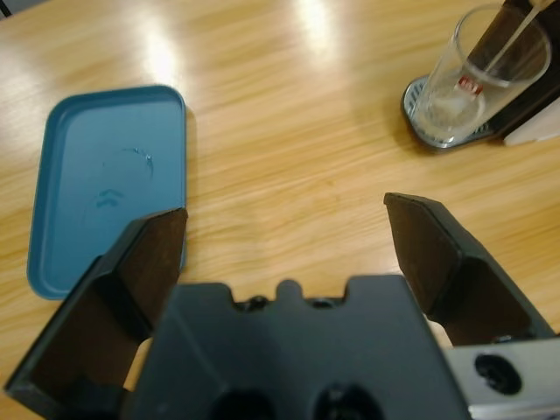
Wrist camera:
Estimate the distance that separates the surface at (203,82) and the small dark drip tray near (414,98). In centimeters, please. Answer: 24.3
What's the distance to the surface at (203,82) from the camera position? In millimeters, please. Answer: 317
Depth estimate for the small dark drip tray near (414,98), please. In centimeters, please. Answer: 27.0
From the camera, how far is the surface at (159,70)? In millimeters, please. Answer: 323
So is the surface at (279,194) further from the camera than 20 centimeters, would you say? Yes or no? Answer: Yes.
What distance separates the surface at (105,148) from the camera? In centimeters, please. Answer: 30.3
